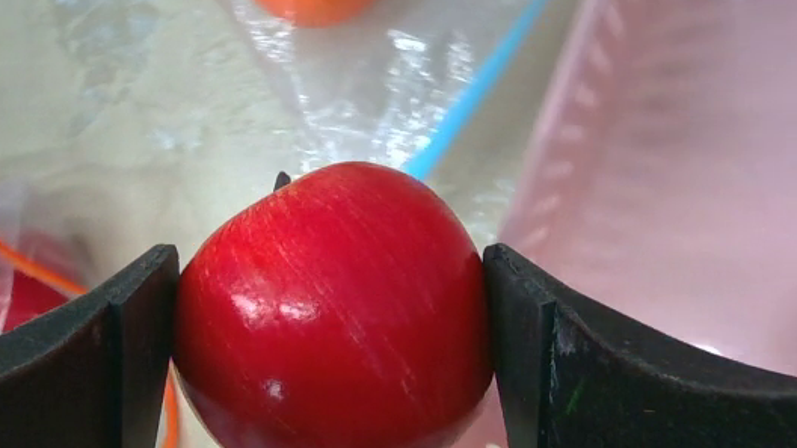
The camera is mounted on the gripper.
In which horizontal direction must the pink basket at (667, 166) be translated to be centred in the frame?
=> Left
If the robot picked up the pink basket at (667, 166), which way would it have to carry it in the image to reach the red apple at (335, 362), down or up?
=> Down
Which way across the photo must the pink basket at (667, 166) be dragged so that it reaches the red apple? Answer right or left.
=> Left
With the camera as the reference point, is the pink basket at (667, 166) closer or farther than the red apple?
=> Farther
